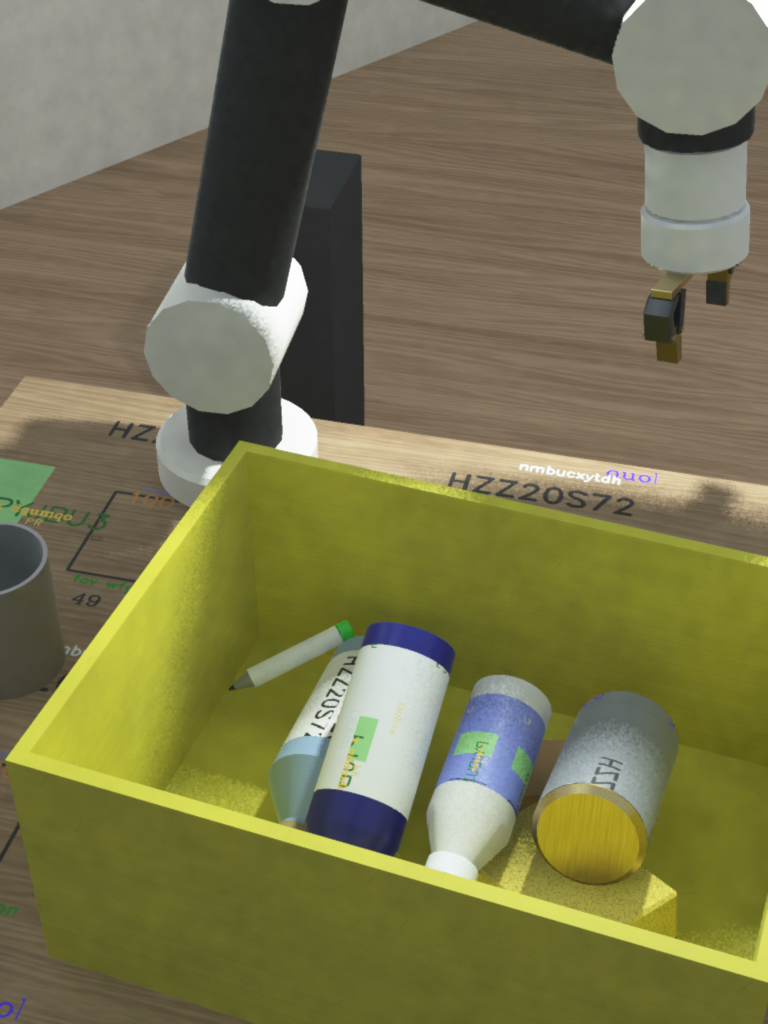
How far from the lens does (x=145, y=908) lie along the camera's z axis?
875mm

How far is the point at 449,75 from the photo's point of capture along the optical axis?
4047 mm

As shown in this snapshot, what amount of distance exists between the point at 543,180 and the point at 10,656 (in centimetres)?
272.6

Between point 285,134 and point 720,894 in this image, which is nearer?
point 720,894

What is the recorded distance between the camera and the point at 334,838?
2.954 ft

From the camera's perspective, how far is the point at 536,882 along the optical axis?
3.003 feet

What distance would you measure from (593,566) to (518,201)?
8.622ft

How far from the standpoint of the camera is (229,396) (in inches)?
47.19

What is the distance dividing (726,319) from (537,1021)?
2.490m

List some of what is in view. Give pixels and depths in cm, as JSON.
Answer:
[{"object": "can", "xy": [606, 789], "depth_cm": 88.3}]

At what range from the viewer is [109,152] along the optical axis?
143.38 inches

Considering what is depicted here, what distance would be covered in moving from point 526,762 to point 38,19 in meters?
2.800

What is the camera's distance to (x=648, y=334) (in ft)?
3.554

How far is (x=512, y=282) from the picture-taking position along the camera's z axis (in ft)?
10.678

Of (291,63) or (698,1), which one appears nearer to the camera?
(698,1)

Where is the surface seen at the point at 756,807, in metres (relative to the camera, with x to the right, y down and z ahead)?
(0.239, 0.190, 1.026)

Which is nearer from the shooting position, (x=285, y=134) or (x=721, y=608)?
(x=721, y=608)

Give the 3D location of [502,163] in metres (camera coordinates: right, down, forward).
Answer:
(0.272, -0.800, 3.667)
